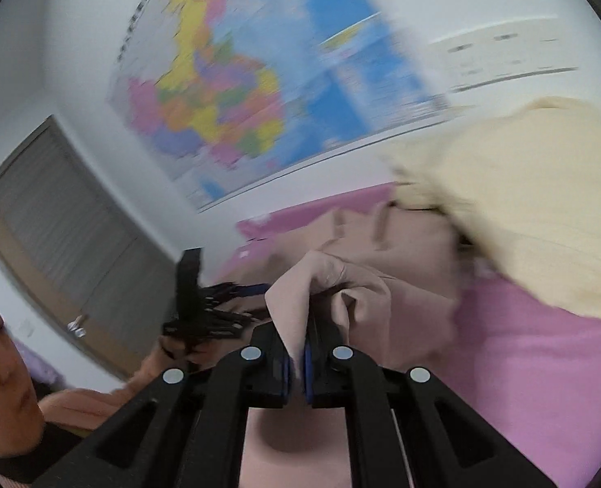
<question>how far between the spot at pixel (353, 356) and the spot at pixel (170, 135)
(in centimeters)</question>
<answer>approx 86.4 cm</answer>
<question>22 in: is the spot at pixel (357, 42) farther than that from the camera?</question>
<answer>No</answer>
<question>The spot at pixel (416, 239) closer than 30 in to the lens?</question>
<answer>Yes</answer>
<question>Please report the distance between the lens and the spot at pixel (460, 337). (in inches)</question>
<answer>I'd estimate 9.8 in.</answer>
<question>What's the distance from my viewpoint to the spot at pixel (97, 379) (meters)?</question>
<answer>About 1.150 m.</answer>
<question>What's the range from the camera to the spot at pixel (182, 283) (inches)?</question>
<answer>Approximately 12.8 in.</answer>
